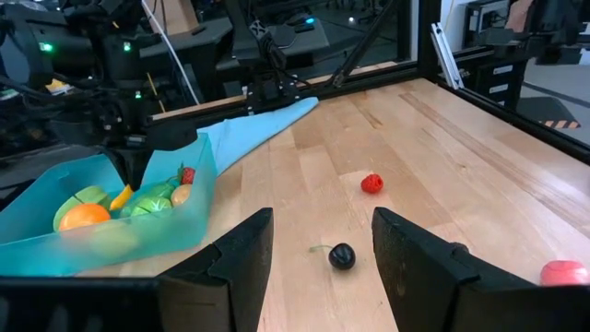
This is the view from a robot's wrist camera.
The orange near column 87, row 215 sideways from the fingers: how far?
left: 0.271 meters
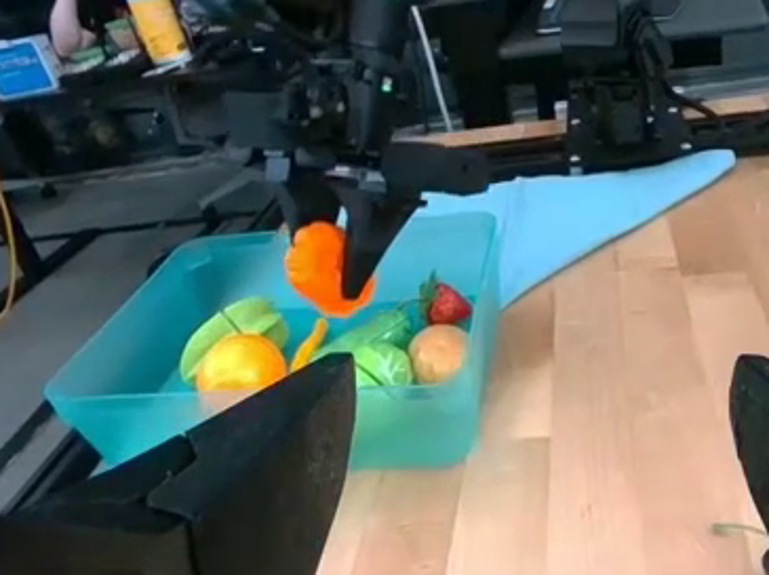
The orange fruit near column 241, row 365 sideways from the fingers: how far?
left: 0.160 meters
